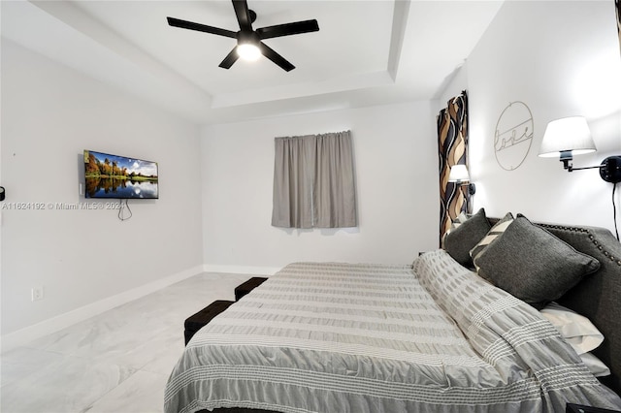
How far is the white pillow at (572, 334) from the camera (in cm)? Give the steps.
Edge pixels: (550, 303), (610, 373)
Actual span ≈ 34.8 cm
Apparent span = √((610 − 550)² + (373 − 303)²) = 92 px
Focal length ≈ 260 px
Depth = focal length × actual span ÷ apparent span = 260 × 34.8 ÷ 92 = 98.3 cm
